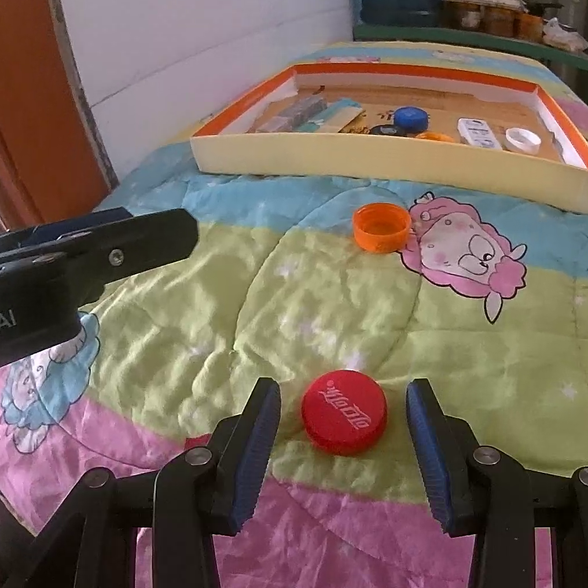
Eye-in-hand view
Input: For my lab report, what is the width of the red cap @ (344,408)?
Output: 1.1 inches.
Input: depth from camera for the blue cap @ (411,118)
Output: 10.5 inches.
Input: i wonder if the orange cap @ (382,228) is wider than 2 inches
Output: No.
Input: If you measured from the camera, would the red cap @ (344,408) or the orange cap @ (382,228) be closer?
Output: The red cap.
